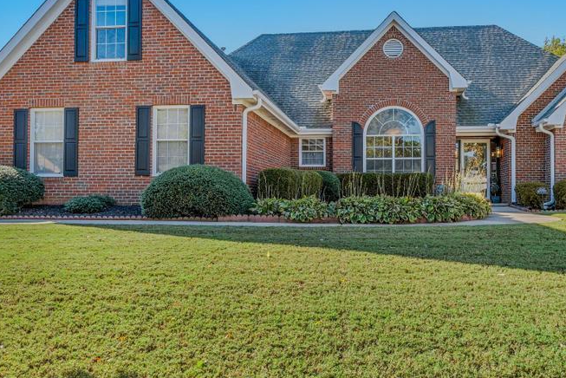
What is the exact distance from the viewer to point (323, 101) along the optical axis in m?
16.7

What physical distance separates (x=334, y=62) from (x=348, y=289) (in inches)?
634

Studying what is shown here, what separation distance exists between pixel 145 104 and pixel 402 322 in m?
10.4

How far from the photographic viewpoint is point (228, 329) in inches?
130

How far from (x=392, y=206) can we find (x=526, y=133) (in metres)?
8.21

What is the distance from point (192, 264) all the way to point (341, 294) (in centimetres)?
186

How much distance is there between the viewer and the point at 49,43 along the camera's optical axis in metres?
12.4

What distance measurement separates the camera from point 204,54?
11744 mm

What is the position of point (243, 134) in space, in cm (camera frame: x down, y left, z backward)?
(-144, 101, -1157)

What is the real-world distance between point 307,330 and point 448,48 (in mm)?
18425

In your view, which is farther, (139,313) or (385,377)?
(139,313)

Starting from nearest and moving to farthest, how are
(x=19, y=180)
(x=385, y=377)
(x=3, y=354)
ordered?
1. (x=385, y=377)
2. (x=3, y=354)
3. (x=19, y=180)

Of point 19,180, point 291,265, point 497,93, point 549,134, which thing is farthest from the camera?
point 497,93

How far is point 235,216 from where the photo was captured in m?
9.71

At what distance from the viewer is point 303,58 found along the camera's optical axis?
1926cm

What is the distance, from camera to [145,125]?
12009 millimetres

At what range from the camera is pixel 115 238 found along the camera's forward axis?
667 cm

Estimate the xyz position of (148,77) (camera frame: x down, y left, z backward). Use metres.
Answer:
(-3.04, 3.62, -12.02)

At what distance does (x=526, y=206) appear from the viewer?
13.3 meters

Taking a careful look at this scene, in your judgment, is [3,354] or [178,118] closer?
[3,354]

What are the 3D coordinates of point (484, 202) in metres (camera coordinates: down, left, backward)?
(0.33, -5.05, -10.54)

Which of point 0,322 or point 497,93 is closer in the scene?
point 0,322

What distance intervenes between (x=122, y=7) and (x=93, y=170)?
4.57m
